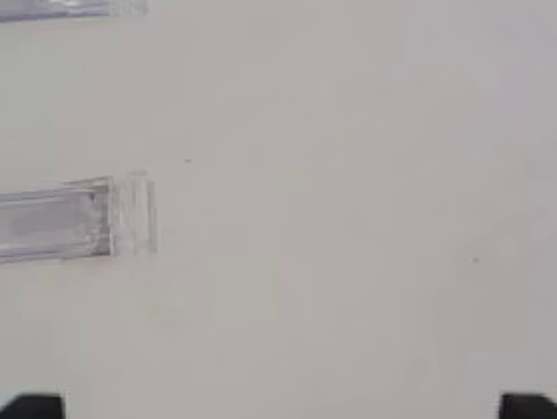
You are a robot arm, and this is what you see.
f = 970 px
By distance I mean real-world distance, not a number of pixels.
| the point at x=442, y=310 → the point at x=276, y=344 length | 7 centimeters |
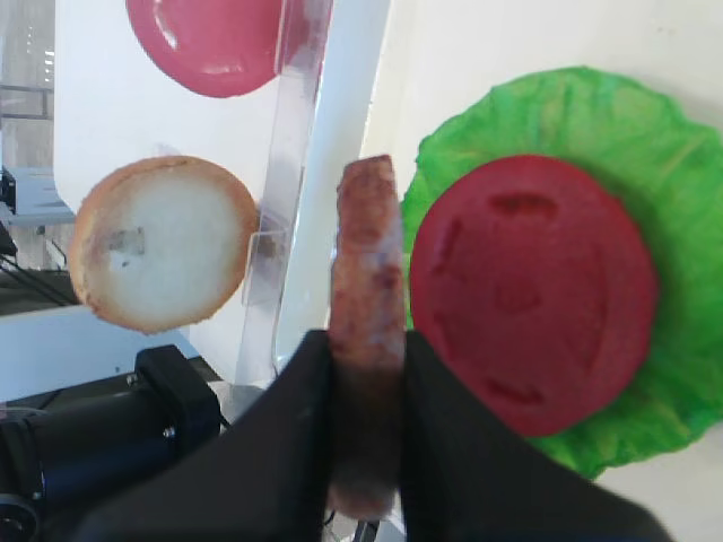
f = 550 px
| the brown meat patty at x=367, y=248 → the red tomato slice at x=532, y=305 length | 8 centimeters |
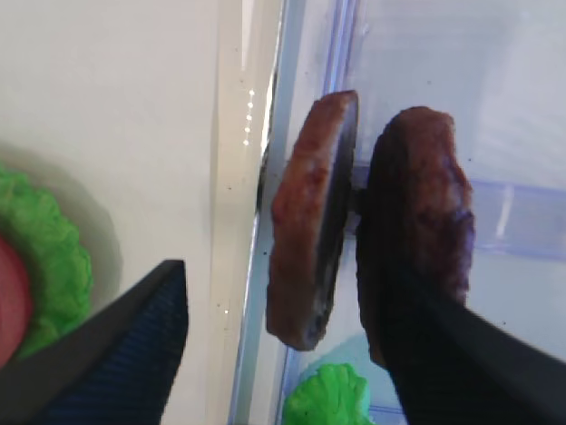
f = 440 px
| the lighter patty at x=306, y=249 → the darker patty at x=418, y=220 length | 3 centimeters |
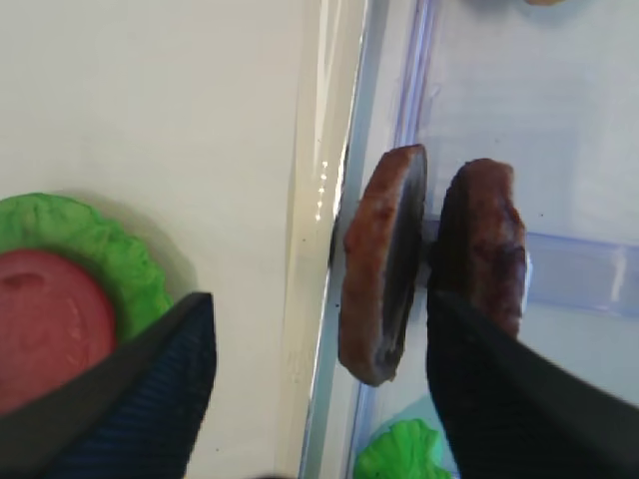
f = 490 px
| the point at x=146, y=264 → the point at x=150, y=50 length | 10 centimeters |
